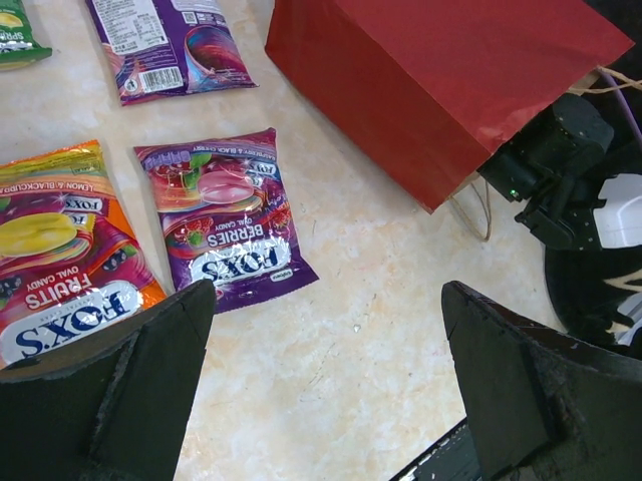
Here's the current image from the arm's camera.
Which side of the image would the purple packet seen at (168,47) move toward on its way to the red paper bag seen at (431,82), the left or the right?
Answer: Right.
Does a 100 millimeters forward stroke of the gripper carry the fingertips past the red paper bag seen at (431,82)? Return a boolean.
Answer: False
